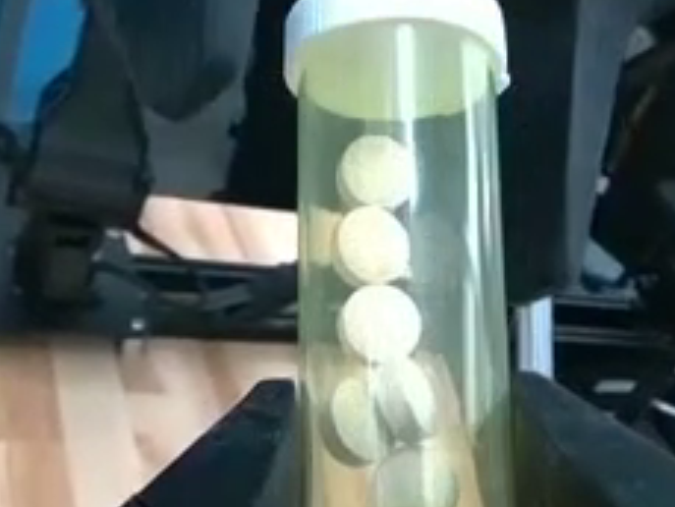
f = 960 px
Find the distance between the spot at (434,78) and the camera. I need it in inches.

4.1 in

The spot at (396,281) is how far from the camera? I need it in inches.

3.9 in

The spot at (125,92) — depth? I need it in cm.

58.1 cm

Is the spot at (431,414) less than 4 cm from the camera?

No

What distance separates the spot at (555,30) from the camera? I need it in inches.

5.8 in

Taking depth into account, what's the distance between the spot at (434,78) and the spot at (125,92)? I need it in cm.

50.3 cm

